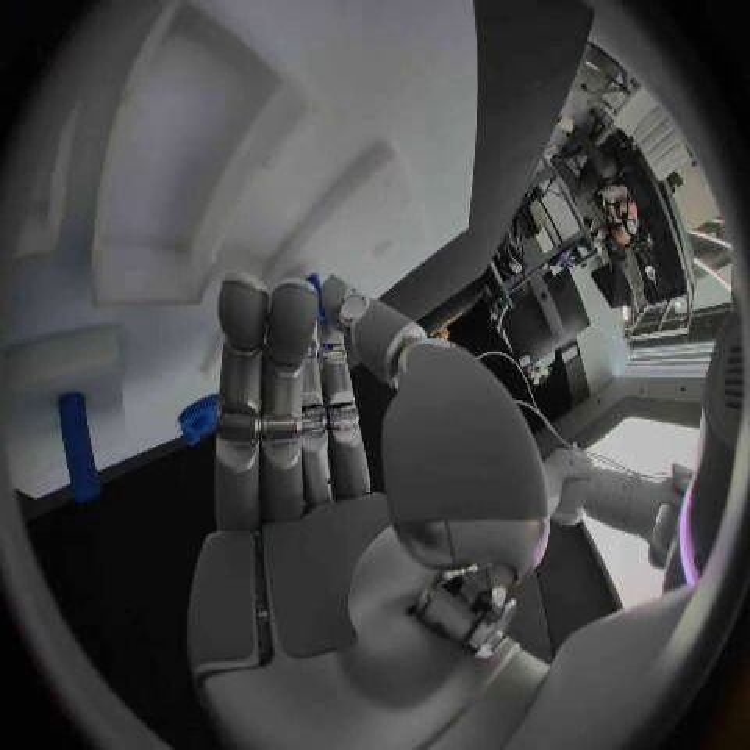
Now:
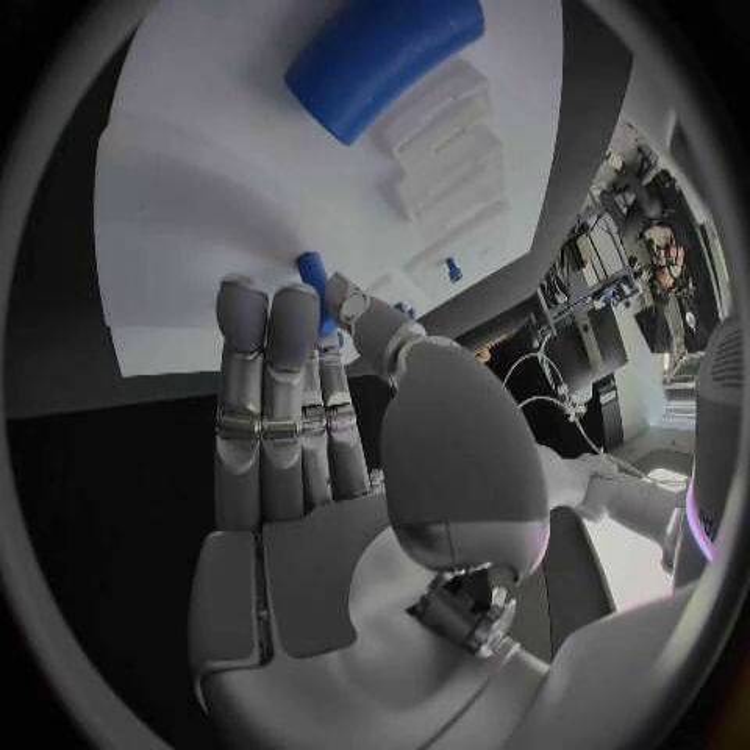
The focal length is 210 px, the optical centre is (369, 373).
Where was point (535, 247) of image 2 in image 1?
[475, 223]
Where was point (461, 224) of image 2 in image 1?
[299, 218]
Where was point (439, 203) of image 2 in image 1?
[216, 207]
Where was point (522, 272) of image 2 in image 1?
[465, 254]
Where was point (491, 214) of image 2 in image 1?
[365, 181]
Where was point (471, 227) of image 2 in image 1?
[327, 216]
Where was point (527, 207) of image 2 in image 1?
[446, 155]
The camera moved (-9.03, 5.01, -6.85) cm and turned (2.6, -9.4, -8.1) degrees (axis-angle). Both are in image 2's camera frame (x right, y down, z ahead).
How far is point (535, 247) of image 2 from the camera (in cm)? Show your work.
Match in image 1: (475, 223)
Lens distortion: too large to triangulate
Depth: about 24.8 cm
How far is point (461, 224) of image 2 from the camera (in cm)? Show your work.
Match in image 1: (299, 218)
Lens distortion: too large to triangulate
Depth: about 15.6 cm
